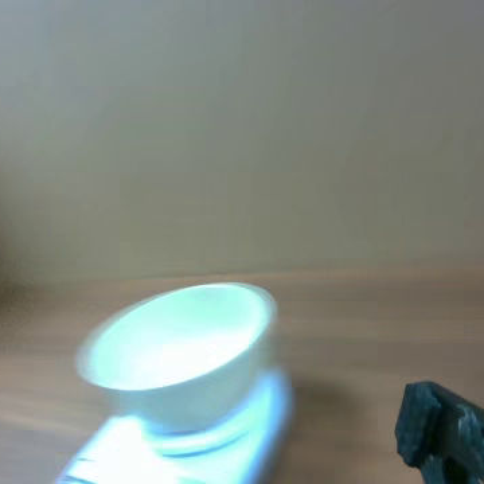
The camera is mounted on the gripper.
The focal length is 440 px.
Q: Closer to the jaws, the scale at pixel x=222, y=455 or is it the white bowl at pixel x=174, y=358?
A: The scale.
